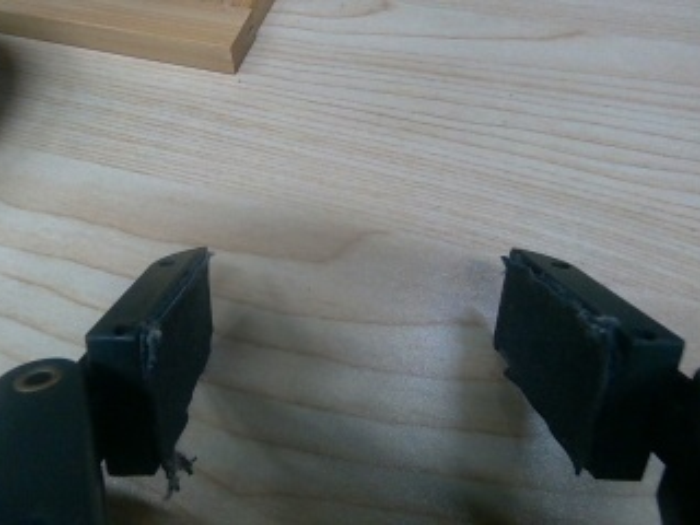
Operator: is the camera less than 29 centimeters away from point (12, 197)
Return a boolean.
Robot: True
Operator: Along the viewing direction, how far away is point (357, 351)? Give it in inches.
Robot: I'd estimate 4.3 inches.
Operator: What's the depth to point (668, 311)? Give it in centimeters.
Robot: I'd say 11.8 centimeters.
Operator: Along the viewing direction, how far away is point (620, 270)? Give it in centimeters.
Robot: Estimated at 12.3 centimeters.
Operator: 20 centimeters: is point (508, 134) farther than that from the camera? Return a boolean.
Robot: False
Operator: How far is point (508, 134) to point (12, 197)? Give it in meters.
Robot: It comes to 0.143 meters.
